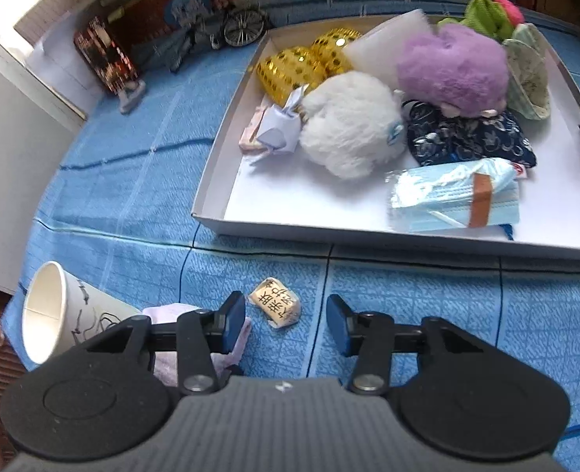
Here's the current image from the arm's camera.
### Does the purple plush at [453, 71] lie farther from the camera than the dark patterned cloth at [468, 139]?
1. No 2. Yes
1

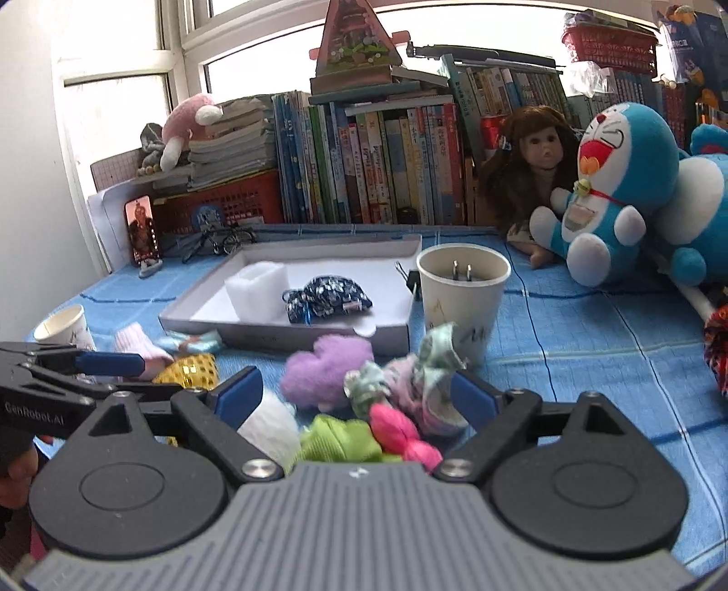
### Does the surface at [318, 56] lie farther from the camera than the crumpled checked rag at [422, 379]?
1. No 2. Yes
2

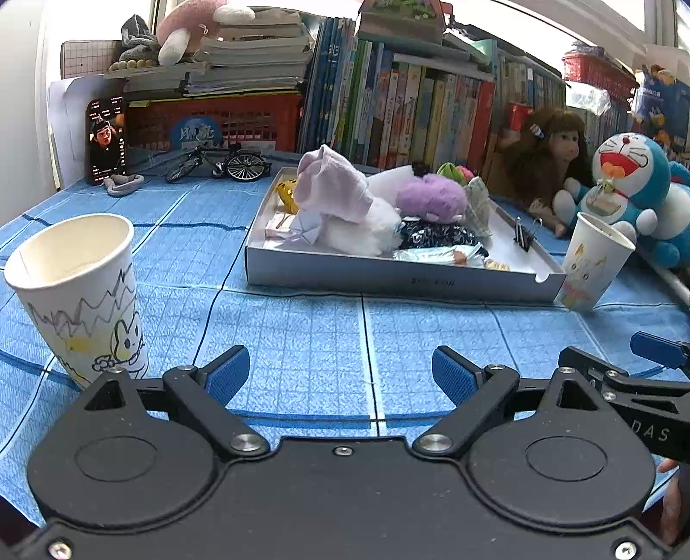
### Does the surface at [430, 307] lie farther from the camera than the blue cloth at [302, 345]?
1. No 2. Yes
2

